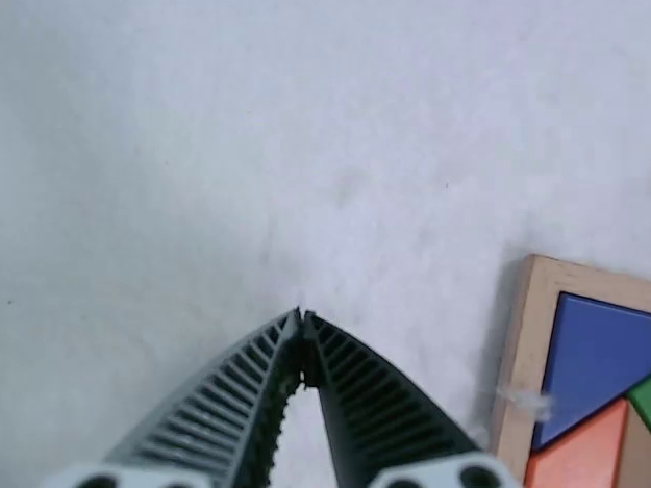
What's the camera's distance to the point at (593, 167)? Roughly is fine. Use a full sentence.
Looking through the camera, the point at (593, 167) is about 156 mm away.
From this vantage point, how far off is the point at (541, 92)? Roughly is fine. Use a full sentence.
The point at (541, 92) lies at roughly 159 mm from the camera.
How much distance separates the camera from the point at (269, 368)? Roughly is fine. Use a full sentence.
The image puts the point at (269, 368) at a depth of 101 mm.
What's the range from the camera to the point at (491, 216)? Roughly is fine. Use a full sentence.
The z-distance from the camera to the point at (491, 216) is 155 mm.
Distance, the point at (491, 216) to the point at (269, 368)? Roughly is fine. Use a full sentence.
As the crow flies, the point at (491, 216) to the point at (269, 368) is 93 mm.
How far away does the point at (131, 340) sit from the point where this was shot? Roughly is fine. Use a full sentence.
Relative to the camera, the point at (131, 340) sits at a depth of 152 mm.
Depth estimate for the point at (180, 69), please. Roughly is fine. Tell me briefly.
The point at (180, 69) sits 161 mm from the camera.
